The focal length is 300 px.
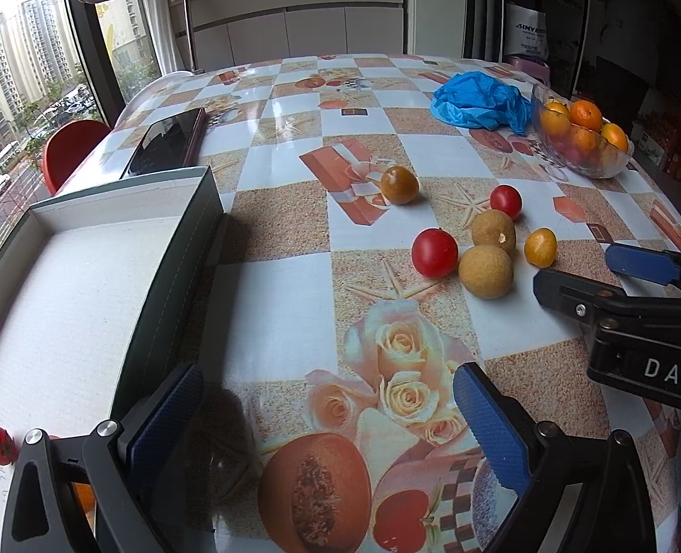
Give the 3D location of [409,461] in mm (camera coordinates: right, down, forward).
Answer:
(26, 69, 96)

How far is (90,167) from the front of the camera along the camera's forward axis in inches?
9.89

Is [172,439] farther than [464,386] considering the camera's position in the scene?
No

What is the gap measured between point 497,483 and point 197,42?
5.745ft

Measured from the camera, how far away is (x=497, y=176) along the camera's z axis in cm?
20.2

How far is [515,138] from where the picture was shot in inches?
9.76

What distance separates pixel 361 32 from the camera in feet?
3.723

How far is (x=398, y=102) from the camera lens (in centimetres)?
29.1

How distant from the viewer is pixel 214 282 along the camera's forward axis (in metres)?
0.149

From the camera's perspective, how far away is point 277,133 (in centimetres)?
24.9

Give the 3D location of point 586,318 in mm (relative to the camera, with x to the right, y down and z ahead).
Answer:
(105, 18, 96)

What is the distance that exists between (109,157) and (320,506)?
38.7 cm

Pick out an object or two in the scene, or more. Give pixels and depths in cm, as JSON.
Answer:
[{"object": "white-lined box", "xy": [79, 286], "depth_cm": 14.4}]

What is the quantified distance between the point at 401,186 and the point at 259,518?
7.01 inches

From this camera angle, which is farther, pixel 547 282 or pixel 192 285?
pixel 192 285

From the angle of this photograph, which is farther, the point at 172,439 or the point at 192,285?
the point at 192,285

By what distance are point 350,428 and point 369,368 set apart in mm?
26

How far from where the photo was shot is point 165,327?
0.115 metres
